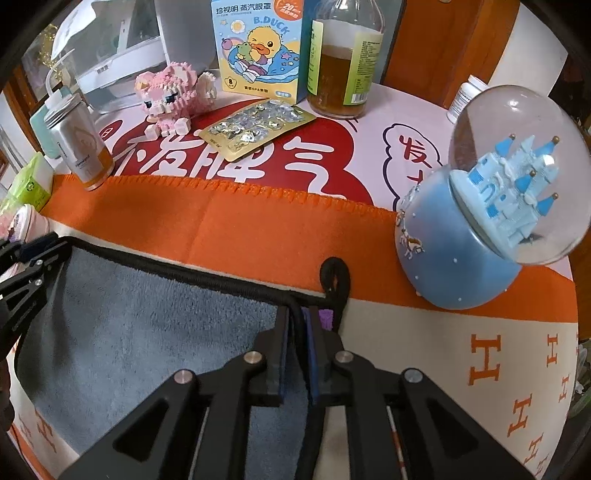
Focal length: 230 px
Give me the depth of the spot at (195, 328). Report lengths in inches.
5 in

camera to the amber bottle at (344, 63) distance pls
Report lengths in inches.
6 in

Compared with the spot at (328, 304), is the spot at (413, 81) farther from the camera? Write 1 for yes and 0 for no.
1

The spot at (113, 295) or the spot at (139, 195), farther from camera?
the spot at (139, 195)

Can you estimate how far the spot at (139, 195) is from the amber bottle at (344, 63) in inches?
9 in

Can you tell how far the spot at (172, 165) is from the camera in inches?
7 in

